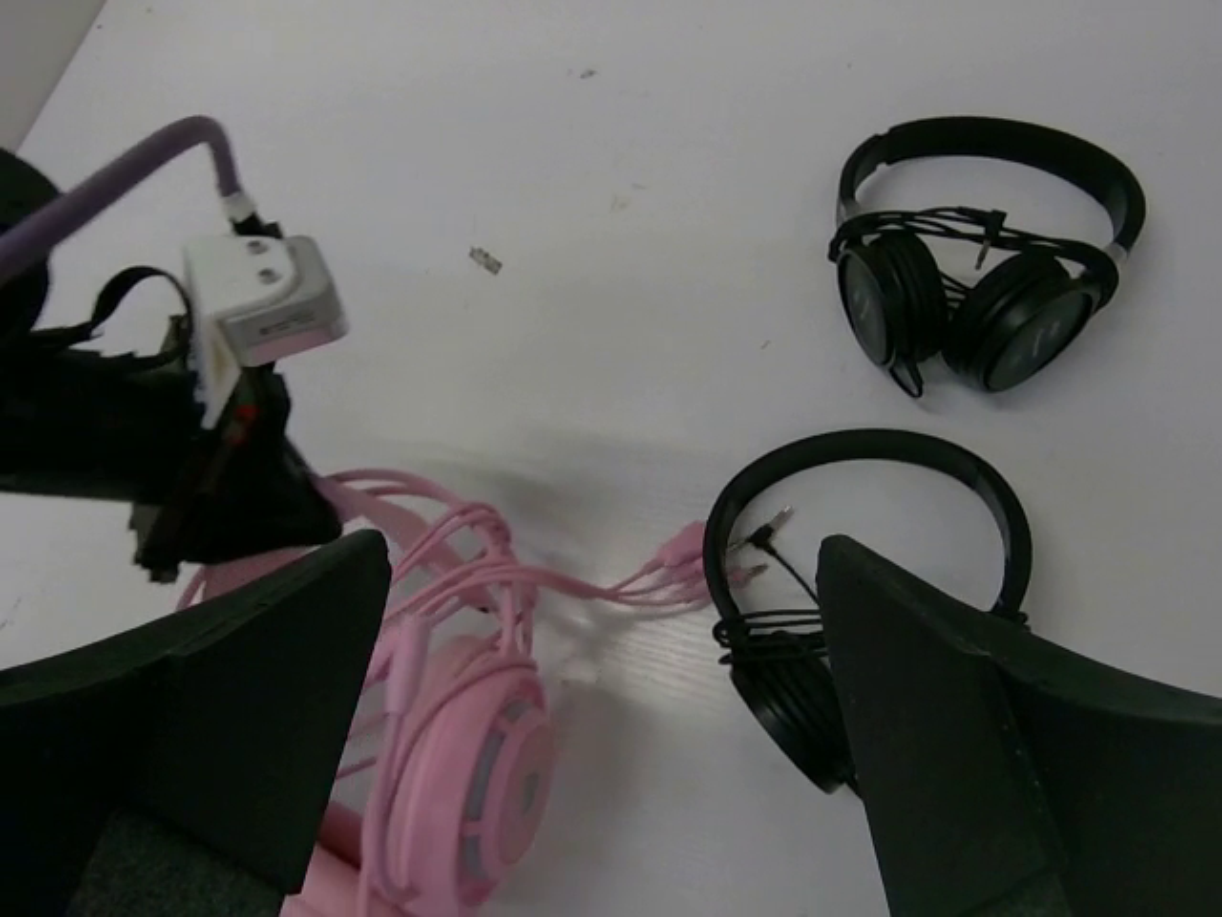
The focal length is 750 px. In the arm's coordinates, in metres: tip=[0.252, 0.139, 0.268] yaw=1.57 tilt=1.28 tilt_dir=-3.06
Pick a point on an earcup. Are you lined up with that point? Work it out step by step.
Earcup: at (478, 774)
Going straight down, the gripper lands at: (746, 666)
Error right in the picture ≈ -0.096 m
Error up in the picture ≈ -0.043 m
Picture right, in the arm's axes = (cos(yaw), sin(yaw)) = (cos(1.57), sin(1.57)) = (0.001, 1.000)
Picture up, in the arm's axes = (-sin(yaw), cos(yaw)) = (-1.000, 0.001)
Move = error right · picture right + error up · picture up = -0.096 · (0.001, 1.000) + (-0.043) · (-1.000, 0.001) = (0.043, -0.096) m
Target = tip + move = (0.252, 0.139) + (0.043, -0.096) = (0.295, 0.043) m
Length of the move = √(0.043² + (-0.096)²) = 0.105 m
Lined up (within 0.02 m)? 0.105 ≥ 0.02, so no
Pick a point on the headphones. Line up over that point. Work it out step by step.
Headphones: at (999, 329)
Going straight down, the gripper lands at: (746, 666)
Error right in the picture ≈ 0.127 m
Error up in the picture ≈ 0.146 m
Picture right, in the arm's axes = (cos(yaw), sin(yaw)) = (cos(1.57), sin(1.57)) = (0.001, 1.000)
Picture up, in the arm's axes = (-sin(yaw), cos(yaw)) = (-1.000, 0.001)
Move = error right · picture right + error up · picture up = 0.127 · (0.001, 1.000) + 0.146 · (-1.000, 0.001) = (-0.146, 0.127) m
Target = tip + move = (0.252, 0.139) + (-0.146, 0.127) = (0.106, 0.266) m
Length of the move = √((-0.146)² + 0.127²) = 0.194 m
Lined up before moving (within 0.02 m)? 0.194 ≥ 0.02, so no
